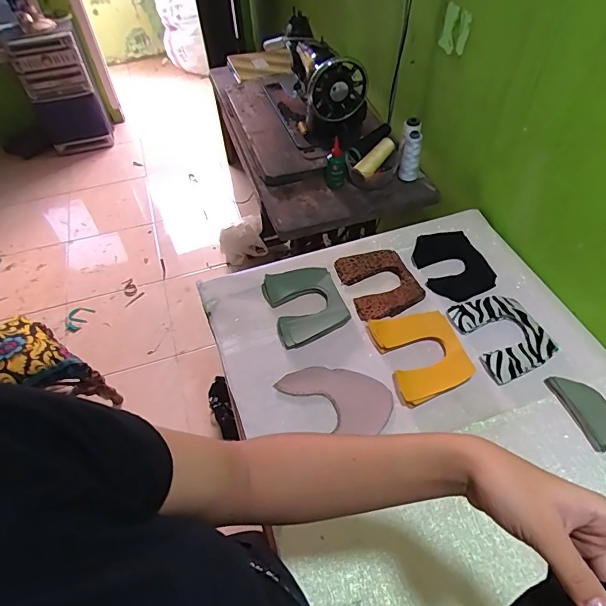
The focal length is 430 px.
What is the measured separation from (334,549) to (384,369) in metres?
0.271

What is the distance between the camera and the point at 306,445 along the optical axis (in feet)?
1.196

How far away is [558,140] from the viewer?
0.717 metres

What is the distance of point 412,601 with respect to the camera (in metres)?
0.511

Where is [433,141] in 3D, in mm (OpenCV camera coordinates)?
(306, -379, 1015)

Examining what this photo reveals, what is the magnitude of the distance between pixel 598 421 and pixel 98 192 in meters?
2.604

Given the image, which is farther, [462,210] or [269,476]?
[462,210]

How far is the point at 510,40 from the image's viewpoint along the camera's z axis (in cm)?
76.7

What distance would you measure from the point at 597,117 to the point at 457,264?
0.317 meters

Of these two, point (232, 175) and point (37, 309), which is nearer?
point (37, 309)

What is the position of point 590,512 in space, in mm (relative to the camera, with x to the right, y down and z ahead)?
(176, 128, 266)

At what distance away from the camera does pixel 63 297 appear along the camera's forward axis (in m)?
1.899

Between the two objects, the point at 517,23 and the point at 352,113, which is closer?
the point at 517,23

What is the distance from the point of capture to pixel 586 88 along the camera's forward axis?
25.49 inches

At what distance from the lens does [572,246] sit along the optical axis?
0.745 metres

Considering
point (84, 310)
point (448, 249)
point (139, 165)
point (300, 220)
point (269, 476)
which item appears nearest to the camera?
point (269, 476)

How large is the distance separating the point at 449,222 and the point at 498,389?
0.382 m

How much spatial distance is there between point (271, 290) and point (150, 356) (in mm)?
1047

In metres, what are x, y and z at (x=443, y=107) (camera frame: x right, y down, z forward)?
(0.317, -0.442, 0.982)

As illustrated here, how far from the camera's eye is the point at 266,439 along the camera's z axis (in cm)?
38.6

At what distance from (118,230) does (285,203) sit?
1486 millimetres

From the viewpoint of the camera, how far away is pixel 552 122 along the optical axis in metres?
0.724

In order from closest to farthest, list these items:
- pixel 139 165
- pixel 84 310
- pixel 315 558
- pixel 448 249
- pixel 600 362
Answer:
pixel 315 558 → pixel 600 362 → pixel 448 249 → pixel 84 310 → pixel 139 165
